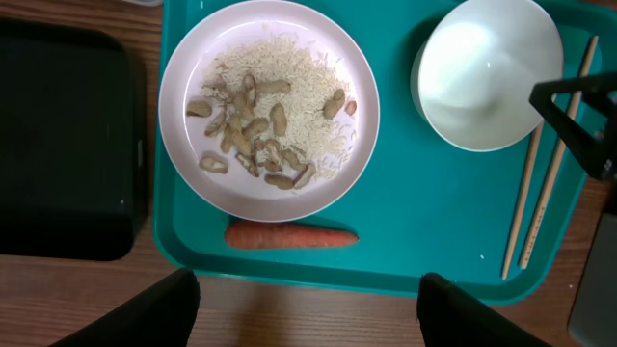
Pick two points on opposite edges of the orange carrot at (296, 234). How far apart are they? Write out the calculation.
Actual size ≈ 12.4 cm
Edge pixels: (226, 234), (354, 234)
Size in pixels = 354 - 226 = 128 px
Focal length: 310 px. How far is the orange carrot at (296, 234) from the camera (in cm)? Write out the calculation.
Distance = focal length × actual size / size in pixels = 310 × 12.4 / 128 = 30.0 cm
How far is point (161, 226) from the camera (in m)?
0.29
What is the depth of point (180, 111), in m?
0.27
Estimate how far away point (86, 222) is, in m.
0.30
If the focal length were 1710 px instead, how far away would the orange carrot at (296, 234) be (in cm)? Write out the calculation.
Distance = focal length × actual size / size in pixels = 1710 × 12.4 / 128 = 165.7 cm
